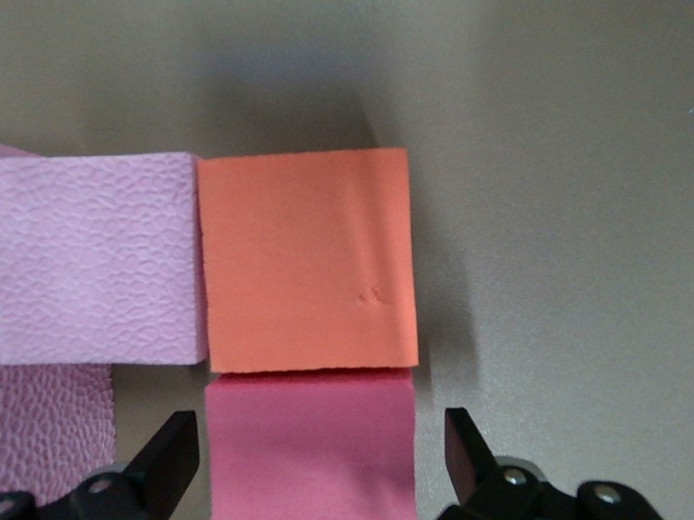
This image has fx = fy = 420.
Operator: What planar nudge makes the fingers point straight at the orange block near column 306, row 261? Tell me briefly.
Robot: About 0.2 centimetres left and 6.5 centimetres up.
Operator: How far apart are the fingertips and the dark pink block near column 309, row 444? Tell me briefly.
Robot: approx 4.5 centimetres
